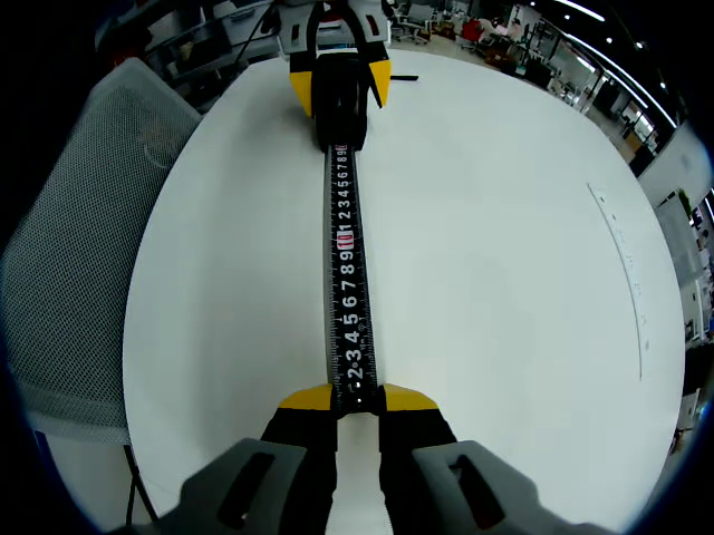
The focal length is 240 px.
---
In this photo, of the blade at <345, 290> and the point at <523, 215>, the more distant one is the point at <523, 215>.
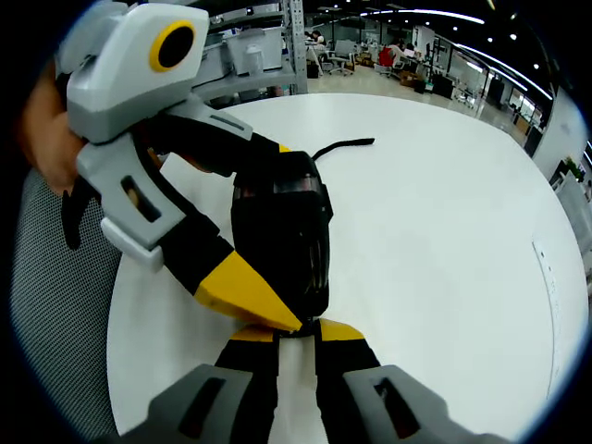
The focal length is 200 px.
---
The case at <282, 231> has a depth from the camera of 7.8 centimetres.
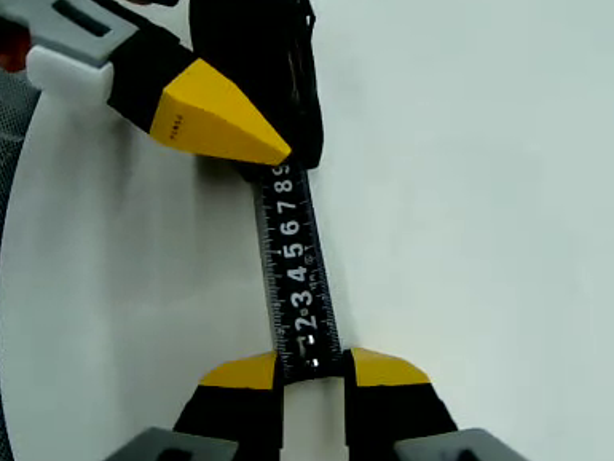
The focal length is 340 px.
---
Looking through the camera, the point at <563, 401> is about 10.7 centimetres away.
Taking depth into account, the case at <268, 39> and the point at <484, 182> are 11.7 centimetres apart.
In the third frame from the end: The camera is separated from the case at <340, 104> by 14.9 centimetres.
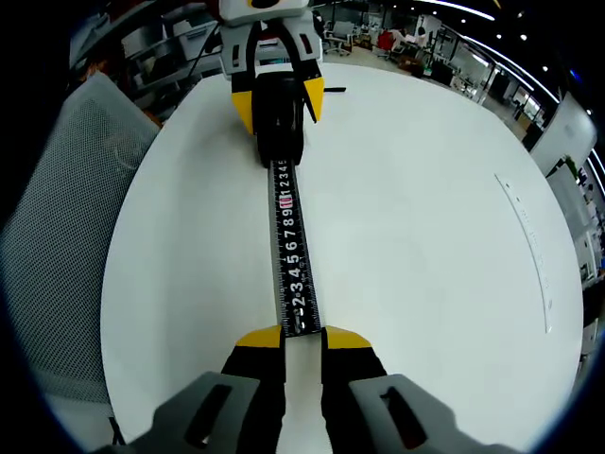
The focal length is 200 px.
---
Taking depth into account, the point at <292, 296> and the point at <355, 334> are 4.9 centimetres apart.
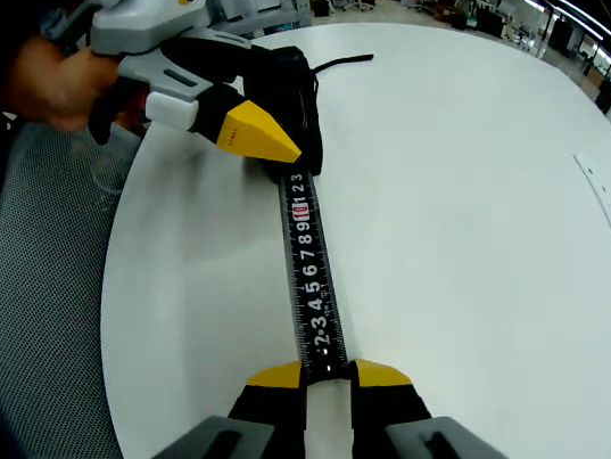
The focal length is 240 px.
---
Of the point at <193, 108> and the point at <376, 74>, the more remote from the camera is the point at <376, 74>.
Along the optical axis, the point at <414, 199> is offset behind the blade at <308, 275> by 2.7 centimetres.
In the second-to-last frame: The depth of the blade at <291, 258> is 13.9 centimetres.
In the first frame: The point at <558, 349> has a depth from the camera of 13.1 centimetres.
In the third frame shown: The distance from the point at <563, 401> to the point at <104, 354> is 21.8 centimetres.
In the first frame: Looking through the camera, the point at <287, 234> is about 16.0 centimetres away.
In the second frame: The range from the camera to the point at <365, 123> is 27.8 centimetres.
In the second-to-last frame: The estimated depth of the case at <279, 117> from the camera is 15.0 centimetres.
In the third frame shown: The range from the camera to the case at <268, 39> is 10.2 centimetres.
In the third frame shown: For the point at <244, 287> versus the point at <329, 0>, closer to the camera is the point at <244, 287>.
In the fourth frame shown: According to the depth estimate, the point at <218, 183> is 18.2 centimetres from the camera.
